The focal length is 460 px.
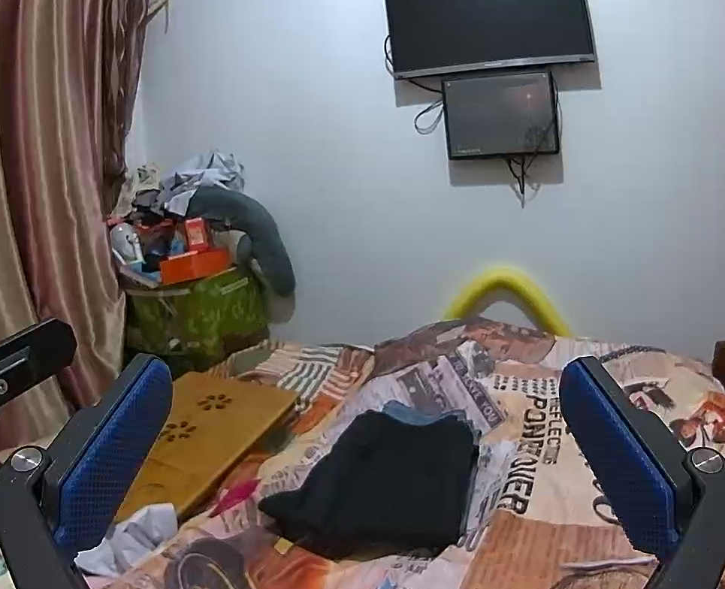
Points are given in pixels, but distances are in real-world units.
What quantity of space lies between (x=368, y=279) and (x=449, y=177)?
0.519 metres

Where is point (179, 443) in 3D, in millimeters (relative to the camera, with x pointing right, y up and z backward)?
(-356, -302, -832)

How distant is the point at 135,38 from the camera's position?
1848 mm

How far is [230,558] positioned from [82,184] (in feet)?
5.540

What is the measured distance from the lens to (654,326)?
150.4 centimetres

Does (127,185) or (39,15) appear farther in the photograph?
(127,185)

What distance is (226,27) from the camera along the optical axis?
5.897 feet

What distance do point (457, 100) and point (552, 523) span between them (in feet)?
4.538

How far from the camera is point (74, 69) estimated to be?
1.563m

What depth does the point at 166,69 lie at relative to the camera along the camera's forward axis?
1.972 metres

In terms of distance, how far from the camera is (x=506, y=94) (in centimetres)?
141.3

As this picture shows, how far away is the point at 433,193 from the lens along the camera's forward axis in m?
1.678

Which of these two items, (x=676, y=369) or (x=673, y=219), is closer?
(x=676, y=369)

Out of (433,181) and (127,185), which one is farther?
(127,185)

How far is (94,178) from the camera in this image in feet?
5.638

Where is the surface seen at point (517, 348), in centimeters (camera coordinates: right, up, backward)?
(31.9, -11.7, -92.2)

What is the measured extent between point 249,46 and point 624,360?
1862 mm

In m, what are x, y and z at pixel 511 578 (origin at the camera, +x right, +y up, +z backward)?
(0.155, -0.308, -0.411)

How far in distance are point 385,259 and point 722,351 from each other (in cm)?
125.8

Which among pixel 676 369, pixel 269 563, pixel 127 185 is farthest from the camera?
pixel 127 185

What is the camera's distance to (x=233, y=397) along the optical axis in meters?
1.020

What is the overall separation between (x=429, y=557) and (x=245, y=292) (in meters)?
1.528

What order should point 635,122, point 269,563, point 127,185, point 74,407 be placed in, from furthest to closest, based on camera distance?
point 127,185, point 74,407, point 635,122, point 269,563
